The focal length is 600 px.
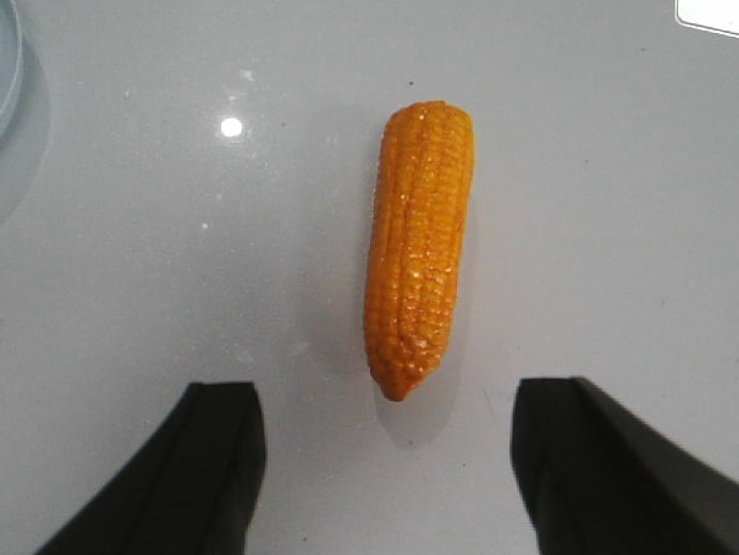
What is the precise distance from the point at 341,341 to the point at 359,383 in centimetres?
2.0

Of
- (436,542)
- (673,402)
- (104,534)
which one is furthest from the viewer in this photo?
(673,402)

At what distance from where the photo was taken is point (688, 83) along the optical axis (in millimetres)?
334

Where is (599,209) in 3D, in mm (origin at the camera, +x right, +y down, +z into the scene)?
(116, -34, 305)

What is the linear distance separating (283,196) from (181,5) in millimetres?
128

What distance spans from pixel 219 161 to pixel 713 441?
264mm

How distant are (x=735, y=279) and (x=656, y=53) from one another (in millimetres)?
136

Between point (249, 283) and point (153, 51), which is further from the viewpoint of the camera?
point (153, 51)

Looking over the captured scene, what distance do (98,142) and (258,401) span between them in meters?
0.237

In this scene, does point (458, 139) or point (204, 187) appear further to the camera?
point (204, 187)

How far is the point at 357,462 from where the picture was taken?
0.844 ft

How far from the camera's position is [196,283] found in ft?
0.911

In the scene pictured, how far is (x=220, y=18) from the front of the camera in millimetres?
327

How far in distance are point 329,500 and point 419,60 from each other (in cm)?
22.8

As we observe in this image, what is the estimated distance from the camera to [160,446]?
0.091m

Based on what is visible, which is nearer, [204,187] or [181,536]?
[181,536]

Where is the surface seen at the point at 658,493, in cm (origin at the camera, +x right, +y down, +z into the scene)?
(3.6, 2.7, 7.7)

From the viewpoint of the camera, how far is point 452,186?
0.845ft

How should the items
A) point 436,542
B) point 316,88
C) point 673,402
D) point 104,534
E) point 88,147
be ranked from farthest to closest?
point 316,88, point 88,147, point 673,402, point 436,542, point 104,534

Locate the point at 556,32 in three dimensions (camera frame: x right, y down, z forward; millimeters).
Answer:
(106, -139, 340)

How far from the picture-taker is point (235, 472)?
0.300 ft

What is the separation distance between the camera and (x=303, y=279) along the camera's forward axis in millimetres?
282

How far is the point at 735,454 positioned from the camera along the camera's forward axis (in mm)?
269
